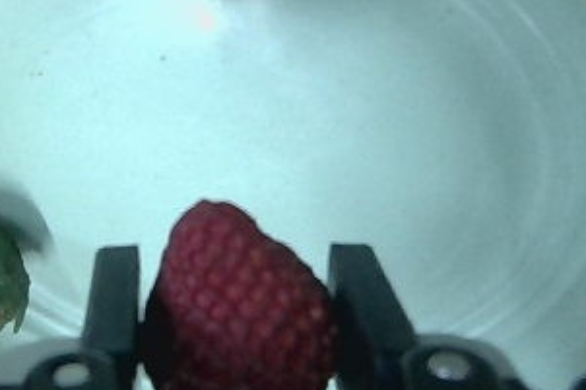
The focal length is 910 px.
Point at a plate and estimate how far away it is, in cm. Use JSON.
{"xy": [103, 35], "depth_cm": 18.6}
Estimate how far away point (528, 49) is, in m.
0.16
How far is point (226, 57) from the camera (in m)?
0.18
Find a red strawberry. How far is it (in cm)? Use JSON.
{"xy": [241, 332], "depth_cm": 12.6}
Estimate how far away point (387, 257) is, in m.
0.22
